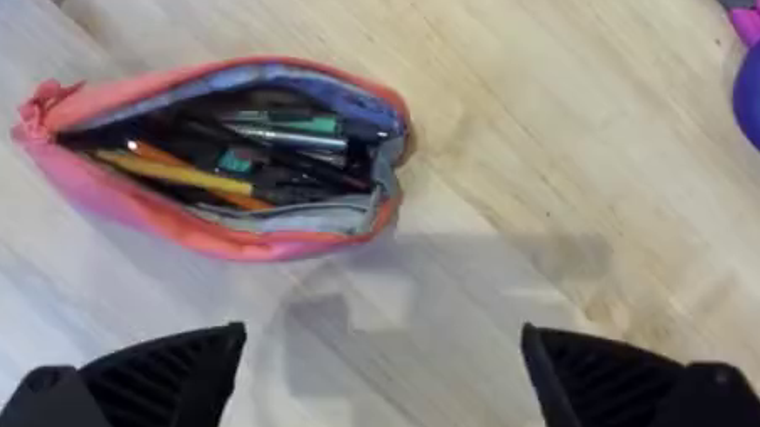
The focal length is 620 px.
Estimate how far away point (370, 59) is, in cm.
40.7
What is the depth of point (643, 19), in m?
0.41
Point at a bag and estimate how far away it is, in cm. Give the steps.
Location: (174, 150)
Endpoints: (32, 158), (402, 158)
Apparent size = 402 − 32 = 370 px
Physical size ≈ 20.9 cm
Depth = focal length × physical size / apparent size = 620 × 20.9 / 370 = 35.0 cm
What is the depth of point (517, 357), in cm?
42.4
